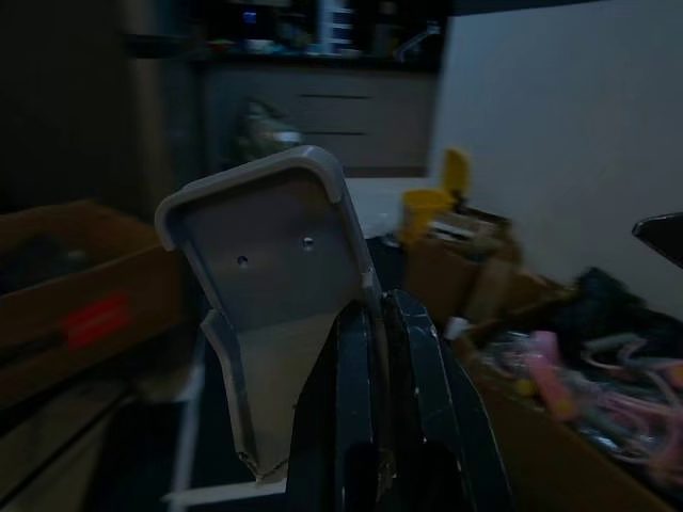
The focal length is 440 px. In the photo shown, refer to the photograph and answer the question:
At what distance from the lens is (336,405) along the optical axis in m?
0.069

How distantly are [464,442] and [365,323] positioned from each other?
0.106 feet

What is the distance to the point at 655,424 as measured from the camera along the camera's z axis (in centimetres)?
77.4

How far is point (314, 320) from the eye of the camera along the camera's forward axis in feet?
0.398

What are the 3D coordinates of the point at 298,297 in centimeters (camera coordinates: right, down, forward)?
(-1.3, 1.2, 11.9)

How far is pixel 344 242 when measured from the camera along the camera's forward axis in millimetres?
109

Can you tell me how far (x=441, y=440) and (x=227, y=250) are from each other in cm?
7.5

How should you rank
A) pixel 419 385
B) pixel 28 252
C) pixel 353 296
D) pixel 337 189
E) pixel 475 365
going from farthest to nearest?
pixel 475 365
pixel 28 252
pixel 353 296
pixel 337 189
pixel 419 385

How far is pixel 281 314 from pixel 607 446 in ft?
2.800

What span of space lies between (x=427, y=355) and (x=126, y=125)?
1075 millimetres

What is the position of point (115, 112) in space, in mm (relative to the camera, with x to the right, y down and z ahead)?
(-511, -310, 960)

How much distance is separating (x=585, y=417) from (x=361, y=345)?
2.906ft

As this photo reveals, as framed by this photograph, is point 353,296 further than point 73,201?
No

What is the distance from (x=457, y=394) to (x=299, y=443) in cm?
2.7

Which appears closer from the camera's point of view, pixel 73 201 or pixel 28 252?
pixel 28 252

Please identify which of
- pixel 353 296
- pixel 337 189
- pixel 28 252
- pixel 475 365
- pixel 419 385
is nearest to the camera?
pixel 419 385

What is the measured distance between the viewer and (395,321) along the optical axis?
91mm

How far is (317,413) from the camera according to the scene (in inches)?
2.76

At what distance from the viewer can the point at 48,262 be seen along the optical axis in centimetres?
72.5

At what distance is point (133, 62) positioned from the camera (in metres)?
0.924

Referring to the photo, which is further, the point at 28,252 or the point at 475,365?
the point at 475,365

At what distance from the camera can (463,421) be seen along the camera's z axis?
6.7 centimetres

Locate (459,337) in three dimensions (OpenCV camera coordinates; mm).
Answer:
(253, 191, 984)
